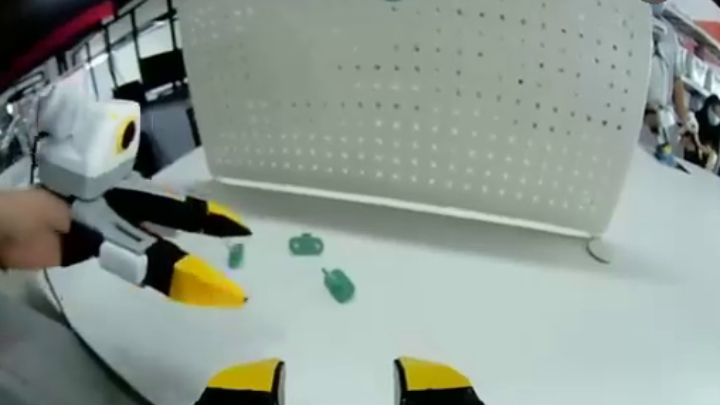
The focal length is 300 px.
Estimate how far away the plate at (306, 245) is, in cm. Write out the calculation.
Real size ~ 4.4 cm
Edge pixels: (288, 244), (323, 244)
Size in the image = 323 - 288 = 35 px
Depth = focal length * real size / size in the image = 300 * 4.4 / 35 = 37.7 cm
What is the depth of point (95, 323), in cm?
27.9
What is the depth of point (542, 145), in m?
0.314
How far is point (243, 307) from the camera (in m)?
0.307
